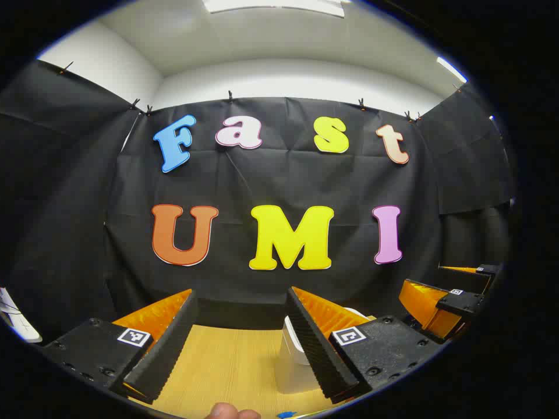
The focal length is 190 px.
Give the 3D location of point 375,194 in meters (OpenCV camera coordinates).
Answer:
(0.438, -0.074, 0.760)

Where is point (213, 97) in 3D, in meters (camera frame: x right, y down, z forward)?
(-0.381, -0.824, 0.940)

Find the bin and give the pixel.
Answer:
(294, 361)

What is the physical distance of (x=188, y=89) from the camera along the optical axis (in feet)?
3.111

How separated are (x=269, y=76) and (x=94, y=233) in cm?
146.7

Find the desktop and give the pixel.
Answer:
[225,366]

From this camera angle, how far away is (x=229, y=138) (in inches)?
30.65

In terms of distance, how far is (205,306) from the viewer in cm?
62.7

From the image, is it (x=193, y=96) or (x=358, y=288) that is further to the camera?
(x=193, y=96)

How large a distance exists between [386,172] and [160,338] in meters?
0.928

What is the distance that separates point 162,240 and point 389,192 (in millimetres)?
1026

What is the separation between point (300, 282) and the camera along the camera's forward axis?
28.17 inches

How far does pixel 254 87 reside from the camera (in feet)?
3.128

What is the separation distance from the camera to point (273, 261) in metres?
0.708

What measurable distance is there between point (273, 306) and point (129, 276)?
2.219 ft

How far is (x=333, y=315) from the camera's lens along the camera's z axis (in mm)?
92

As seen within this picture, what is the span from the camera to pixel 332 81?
915 mm

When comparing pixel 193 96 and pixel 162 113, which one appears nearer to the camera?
pixel 162 113
